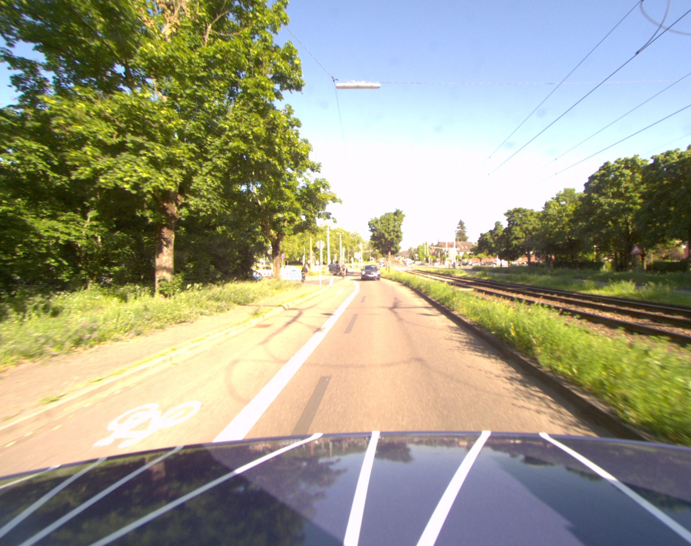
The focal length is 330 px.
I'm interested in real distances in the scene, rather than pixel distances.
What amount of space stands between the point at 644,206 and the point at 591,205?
18.4 ft

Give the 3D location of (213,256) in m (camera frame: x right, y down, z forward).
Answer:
(-8.18, -1.05, 21.49)

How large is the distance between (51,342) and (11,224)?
6.48 meters

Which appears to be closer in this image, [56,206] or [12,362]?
[12,362]

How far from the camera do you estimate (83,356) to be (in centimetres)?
626

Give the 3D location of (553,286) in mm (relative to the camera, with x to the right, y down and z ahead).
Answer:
(12198, 790, 17961)

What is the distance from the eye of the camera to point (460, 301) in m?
10.6

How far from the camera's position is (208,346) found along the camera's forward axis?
711 cm

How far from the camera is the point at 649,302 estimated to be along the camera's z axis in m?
11.0

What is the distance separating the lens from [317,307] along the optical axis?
13.4 m

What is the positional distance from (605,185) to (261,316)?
1443 inches

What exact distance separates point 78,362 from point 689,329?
12.7 m

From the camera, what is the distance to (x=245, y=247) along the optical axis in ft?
93.8

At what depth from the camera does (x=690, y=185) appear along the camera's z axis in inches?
812

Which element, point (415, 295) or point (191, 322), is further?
point (415, 295)

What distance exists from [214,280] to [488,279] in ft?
73.0

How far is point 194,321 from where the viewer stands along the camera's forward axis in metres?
8.94

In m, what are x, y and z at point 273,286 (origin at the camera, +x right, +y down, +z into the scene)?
(-4.10, 0.78, 19.56)

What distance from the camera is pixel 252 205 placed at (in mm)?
21589

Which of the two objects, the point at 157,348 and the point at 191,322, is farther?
the point at 191,322

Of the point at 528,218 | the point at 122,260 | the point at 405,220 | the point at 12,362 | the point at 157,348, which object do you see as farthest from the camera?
the point at 528,218

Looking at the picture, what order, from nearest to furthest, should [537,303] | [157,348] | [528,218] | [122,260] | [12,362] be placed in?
[12,362]
[157,348]
[537,303]
[122,260]
[528,218]

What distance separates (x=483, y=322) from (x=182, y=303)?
8540 millimetres
